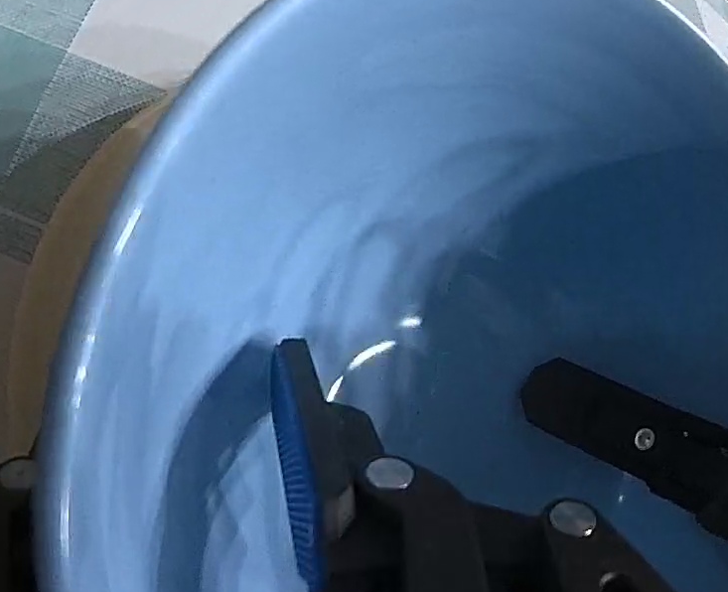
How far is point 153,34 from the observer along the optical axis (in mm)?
191

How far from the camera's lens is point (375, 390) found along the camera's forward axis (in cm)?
15.8

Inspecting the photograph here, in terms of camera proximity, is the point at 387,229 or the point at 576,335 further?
the point at 576,335

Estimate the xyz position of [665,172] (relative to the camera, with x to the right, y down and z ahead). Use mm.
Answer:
(77, -27, 137)

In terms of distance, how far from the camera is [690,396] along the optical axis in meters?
0.158

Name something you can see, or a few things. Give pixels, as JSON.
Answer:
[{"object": "beige plate", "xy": [76, 235]}]

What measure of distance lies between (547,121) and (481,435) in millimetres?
88

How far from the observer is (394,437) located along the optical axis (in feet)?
0.531

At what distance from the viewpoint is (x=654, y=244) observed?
152 mm

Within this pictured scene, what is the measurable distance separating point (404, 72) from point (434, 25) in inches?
0.40

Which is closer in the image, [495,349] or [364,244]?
[364,244]

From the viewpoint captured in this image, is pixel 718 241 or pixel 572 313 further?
pixel 572 313

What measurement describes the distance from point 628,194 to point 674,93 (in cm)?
3.2

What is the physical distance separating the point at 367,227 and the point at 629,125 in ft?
0.218

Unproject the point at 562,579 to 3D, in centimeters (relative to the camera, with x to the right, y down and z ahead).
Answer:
(2.6, 3.5, 6.7)

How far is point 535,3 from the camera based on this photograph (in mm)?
103

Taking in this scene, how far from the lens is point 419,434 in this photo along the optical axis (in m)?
0.166

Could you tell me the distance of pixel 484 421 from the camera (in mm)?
173
